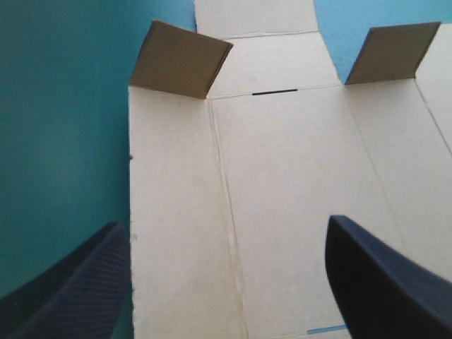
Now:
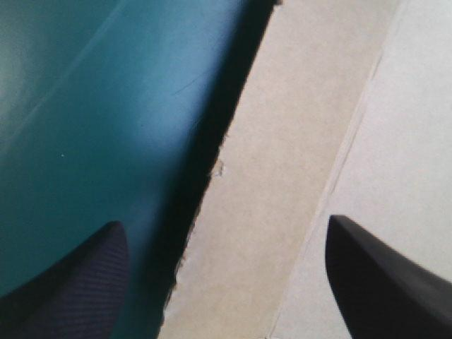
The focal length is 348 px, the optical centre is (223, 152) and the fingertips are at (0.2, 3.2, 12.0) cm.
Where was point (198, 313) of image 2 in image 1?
[161, 322]
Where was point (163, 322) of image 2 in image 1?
[134, 328]
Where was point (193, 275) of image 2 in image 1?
[144, 297]
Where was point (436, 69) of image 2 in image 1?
[254, 137]
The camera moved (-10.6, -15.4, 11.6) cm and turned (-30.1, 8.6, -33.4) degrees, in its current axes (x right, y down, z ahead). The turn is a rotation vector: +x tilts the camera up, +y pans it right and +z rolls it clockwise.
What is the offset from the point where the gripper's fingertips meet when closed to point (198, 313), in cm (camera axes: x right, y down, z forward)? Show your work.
Same point in image 1: (161, 322)
Lens distortion: small
Without the rotation = (161, 322) rotated by (30.1, -8.6, 33.4) degrees = (83, 65)
Disparity in y = 65 - 313 = -248 px
Pixels from centre = 65 - 152 = -87 px
Depth = (focal length * move down - pixels from centre * move ahead) / disparity = (348 * (-15.4) - (-87) * 11.6) / (-248) = (-5359.2 - (-1009.2)) / (-248) = -4350 / (-248) = 17.5 cm
Right of the camera = (x - centre x) * depth / focal length = (198 - 223) * 17.5 / 348 = -1.3 cm
Down from the camera = (y - centre y) * depth / focal length = (313 - 152) * 17.5 / 348 = 8.1 cm
From the fingertips = (right, down, depth) - fingertips = (-1.3, 8.1, 17.5) - (0.2, 3.2, 12.0) = (-1.5, 4.9, 5.5) cm
If I closed now, would that point be between the fingertips? no
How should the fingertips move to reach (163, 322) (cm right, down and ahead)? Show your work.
Same point in image 1: (134, 328)
Lens distortion: small
Without the rotation = (134, 328) rotated by (30.1, -8.6, 33.4) degrees = (55, 55)
Disparity in y = 55 - 322 = -267 px
Pixels from centre = 55 - 152 = -97 px
Depth = (focal length * move down - pixels from centre * move ahead) / disparity = (348 * (-15.4) - (-97) * 11.6) / (-267) = (-5359.2 - (-1125.2)) / (-267) = -4234 / (-267) = 15.9 cm
Right of the camera = (x - centre x) * depth / focal length = (163 - 223) * 15.9 / 348 = -2.7 cm
Down from the camera = (y - centre y) * depth / focal length = (322 - 152) * 15.9 / 348 = 7.8 cm
From the fingertips = (right, down, depth) - fingertips = (-2.7, 7.8, 15.9) - (0.2, 3.2, 12.0) = (-2.9, 4.6, 3.9) cm
If I closed now, would that point be between the fingertips? no
